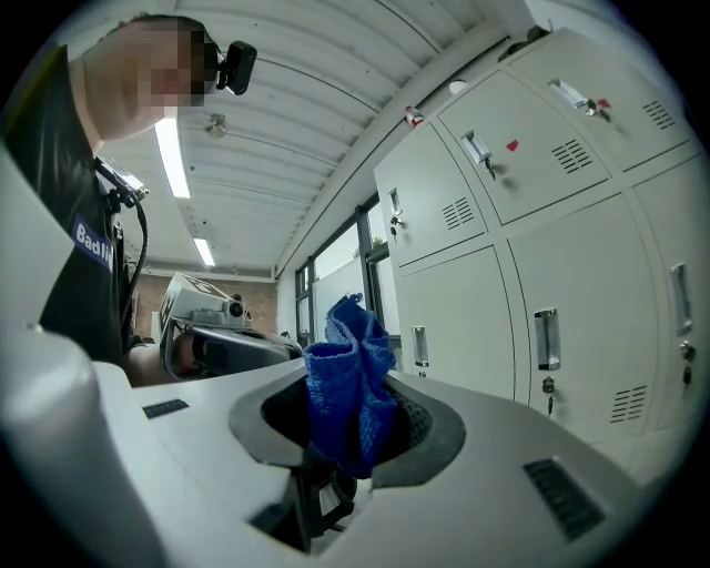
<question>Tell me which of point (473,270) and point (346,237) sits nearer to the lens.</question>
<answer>Point (473,270)</answer>
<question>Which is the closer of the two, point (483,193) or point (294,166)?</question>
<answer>Point (483,193)</answer>
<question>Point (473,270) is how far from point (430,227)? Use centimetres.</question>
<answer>15.8 centimetres</answer>
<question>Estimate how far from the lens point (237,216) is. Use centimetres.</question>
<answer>214.0 centimetres</answer>
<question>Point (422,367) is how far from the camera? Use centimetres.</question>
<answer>40.0 centimetres</answer>
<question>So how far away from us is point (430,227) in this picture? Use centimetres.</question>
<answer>40.9 centimetres</answer>
